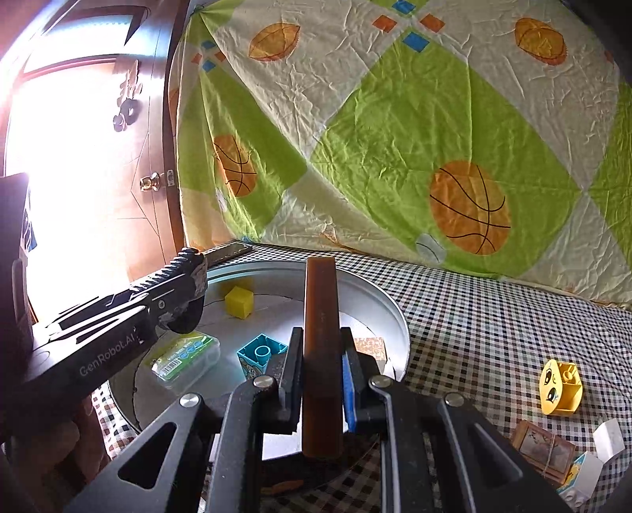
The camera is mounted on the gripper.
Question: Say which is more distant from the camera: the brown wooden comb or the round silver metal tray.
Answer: the round silver metal tray

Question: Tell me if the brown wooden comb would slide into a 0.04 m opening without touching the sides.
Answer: yes

